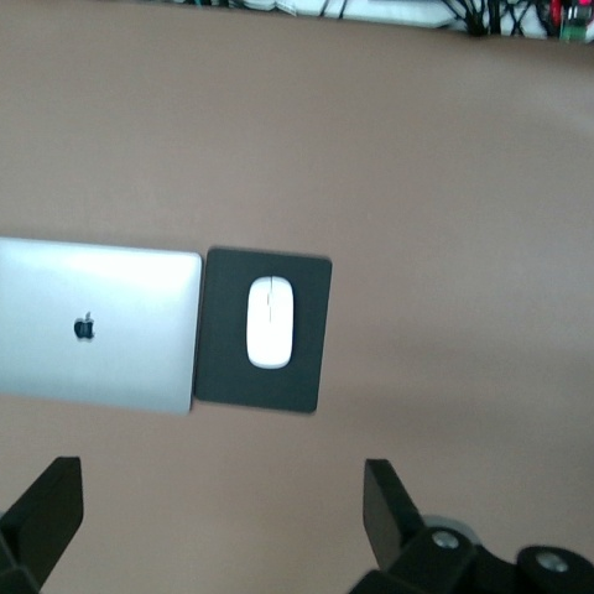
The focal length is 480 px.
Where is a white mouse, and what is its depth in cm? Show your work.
Pixel: (269, 314)
Edges: (269, 277), (269, 368)
Size in pixels = 368 - 277 = 91 px
Actual size ≈ 11.7 cm
Depth = focal length · actual size / size in pixels = 480 · 11.7 / 91 = 61.7 cm
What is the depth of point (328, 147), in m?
0.62
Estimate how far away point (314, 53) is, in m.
0.61
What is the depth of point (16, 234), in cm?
64.7
